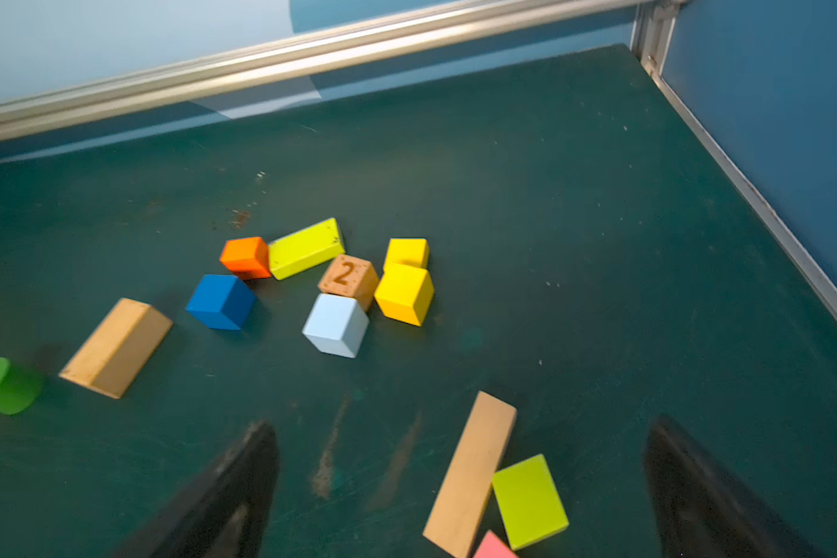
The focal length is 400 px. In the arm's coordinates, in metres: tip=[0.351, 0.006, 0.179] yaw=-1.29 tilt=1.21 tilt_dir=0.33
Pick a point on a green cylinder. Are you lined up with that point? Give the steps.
Green cylinder: pixel (3, 386)
Where the gripper would land if it went straight down: (491, 539)
Error right in the image ≈ -0.346 m
Error up in the image ≈ 0.083 m
Image right, in the arm's axes = (cos(yaw), sin(yaw)) = (cos(-1.29), sin(-1.29)) = (0.277, -0.961)
Image up, in the arm's axes = (-sin(yaw), cos(yaw)) = (0.961, 0.277)
Move = error right · image right + error up · image up = -0.346 · (0.277, -0.961) + 0.083 · (0.961, 0.277) = (-0.016, 0.355) m
New position = tip + move = (0.351, 0.006) + (-0.016, 0.355) = (0.335, 0.361) m
Length of the move = √((-0.016)² + 0.355²) = 0.355 m
Lined up (within 0.02 m)? 0.355 ≥ 0.02, so no
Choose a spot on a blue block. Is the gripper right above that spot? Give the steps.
Blue block: pixel (220, 303)
Where the gripper would land if it went straight down: (491, 539)
Error right in the image ≈ -0.194 m
Error up in the image ≈ 0.133 m
Image right, in the arm's axes = (cos(yaw), sin(yaw)) = (cos(-1.29), sin(-1.29)) = (0.277, -0.961)
Image up, in the arm's axes = (-sin(yaw), cos(yaw)) = (0.961, 0.277)
Move = error right · image right + error up · image up = -0.194 · (0.277, -0.961) + 0.133 · (0.961, 0.277) = (0.074, 0.223) m
New position = tip + move = (0.351, 0.006) + (0.074, 0.223) = (0.425, 0.229) m
Length of the move = √(0.074² + 0.223²) = 0.235 m
Lined up (within 0.02 m)? 0.235 ≥ 0.02, so no
